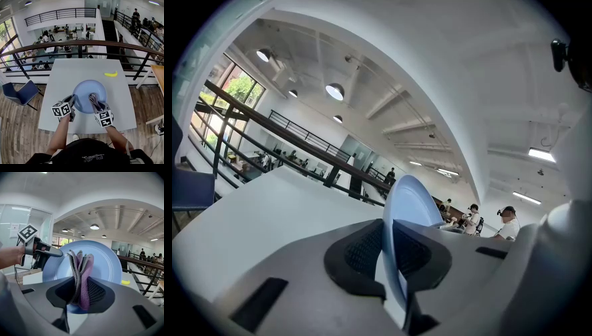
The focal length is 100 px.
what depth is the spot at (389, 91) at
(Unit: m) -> 3.33m
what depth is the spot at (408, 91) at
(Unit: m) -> 1.13m
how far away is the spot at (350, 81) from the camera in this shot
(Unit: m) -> 3.46m
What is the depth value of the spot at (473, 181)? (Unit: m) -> 2.29m
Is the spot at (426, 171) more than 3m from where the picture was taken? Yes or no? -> yes
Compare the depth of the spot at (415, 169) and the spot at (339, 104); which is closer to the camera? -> the spot at (339, 104)
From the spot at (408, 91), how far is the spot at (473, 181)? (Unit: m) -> 2.90m
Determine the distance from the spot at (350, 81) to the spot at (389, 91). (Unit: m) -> 1.81m
